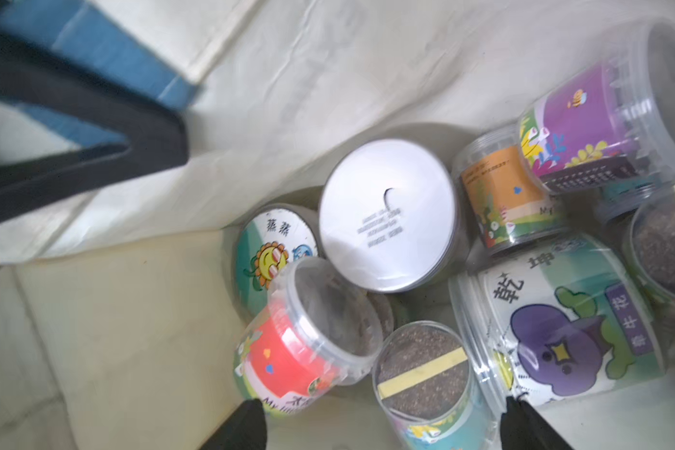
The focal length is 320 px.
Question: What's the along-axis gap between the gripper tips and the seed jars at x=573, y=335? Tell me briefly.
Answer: 6.1cm ahead.

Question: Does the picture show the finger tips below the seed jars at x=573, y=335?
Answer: Yes.

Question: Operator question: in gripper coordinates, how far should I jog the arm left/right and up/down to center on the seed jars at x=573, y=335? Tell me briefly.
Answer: Shift 9.5cm to the right and 2.5cm down.

